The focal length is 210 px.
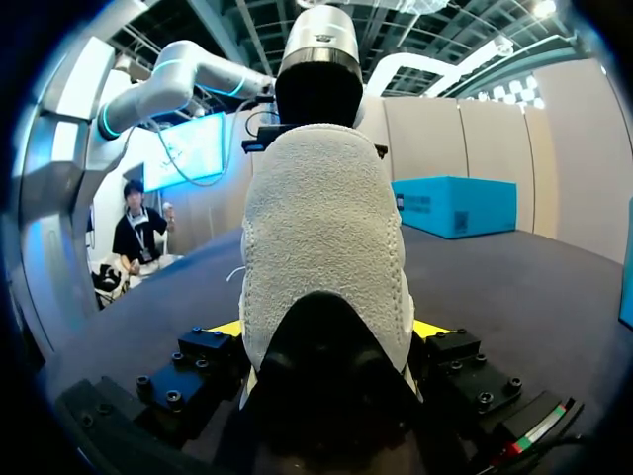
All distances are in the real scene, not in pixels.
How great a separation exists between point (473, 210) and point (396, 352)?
0.472m

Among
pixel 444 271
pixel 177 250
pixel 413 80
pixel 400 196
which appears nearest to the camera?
pixel 444 271

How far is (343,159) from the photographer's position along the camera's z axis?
3.22 inches

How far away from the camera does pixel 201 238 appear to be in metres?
1.834

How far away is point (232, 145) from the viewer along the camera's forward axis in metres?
1.723

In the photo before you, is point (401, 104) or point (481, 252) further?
point (401, 104)

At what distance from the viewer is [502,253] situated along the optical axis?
285 mm

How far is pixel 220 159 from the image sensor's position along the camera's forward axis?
164.3 centimetres

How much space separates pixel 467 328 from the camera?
139mm

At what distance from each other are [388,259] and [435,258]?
11.06 inches

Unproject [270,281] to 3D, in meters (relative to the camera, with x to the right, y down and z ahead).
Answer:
(-0.022, 0.014, 0.073)

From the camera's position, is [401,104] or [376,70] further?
[376,70]

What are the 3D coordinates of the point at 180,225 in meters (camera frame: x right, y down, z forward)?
(-1.576, -0.193, 1.778)

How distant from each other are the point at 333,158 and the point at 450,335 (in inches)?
3.63

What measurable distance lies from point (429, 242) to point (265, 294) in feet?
1.324

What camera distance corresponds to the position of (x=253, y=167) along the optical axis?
1809 millimetres

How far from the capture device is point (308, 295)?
0.228ft

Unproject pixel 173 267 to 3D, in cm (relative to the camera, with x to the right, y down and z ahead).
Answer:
(-33.8, 5.2, 35.5)

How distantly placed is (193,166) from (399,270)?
2.178 m

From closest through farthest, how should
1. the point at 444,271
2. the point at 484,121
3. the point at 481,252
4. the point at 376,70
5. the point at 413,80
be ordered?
the point at 444,271 < the point at 481,252 < the point at 484,121 < the point at 376,70 < the point at 413,80

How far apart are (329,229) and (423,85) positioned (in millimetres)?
5114

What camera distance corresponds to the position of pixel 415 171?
1.789 meters

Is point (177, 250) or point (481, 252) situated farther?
point (177, 250)
